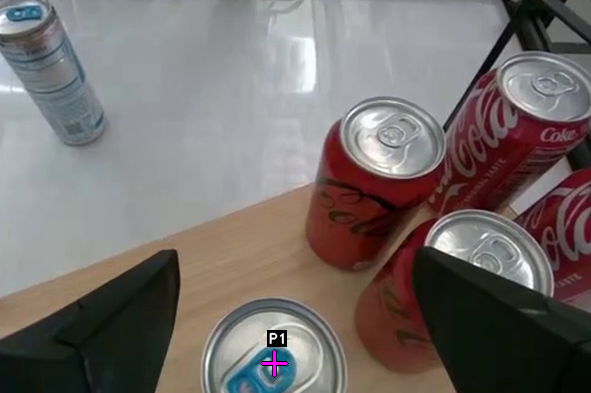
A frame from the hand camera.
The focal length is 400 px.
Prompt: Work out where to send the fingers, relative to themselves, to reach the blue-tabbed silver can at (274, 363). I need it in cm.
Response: 0 cm to the left; 5 cm down; 2 cm forward

